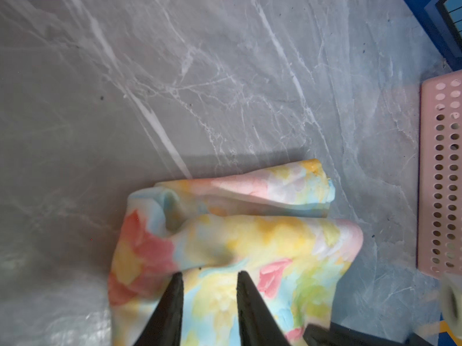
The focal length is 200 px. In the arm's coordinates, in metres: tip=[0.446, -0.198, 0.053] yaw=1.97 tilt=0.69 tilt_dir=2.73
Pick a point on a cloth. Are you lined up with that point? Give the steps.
Cloth: pixel (211, 228)
Going straight down, the gripper lands at: (205, 274)
Gap right in the image ≈ 0.004 m
Gap up in the image ≈ 0.021 m
Image right, in the arm's axes = (cos(yaw), sin(yaw)) = (cos(1.97), sin(1.97)) = (-0.389, 0.921)
Image up, in the arm's axes = (-sin(yaw), cos(yaw)) = (-0.921, -0.389)
Move = gap right × image right + gap up × image up = 0.004 × (-0.389, 0.921) + 0.021 × (-0.921, -0.389) = (-0.021, -0.004) m
Goal = tip + move = (0.446, -0.198) + (-0.021, -0.004) = (0.425, -0.202) m
Length of the move = √((-0.021)² + (-0.004)²) = 0.021 m
Lined up (within 0.02 m)? 0.021 ≥ 0.02, so no
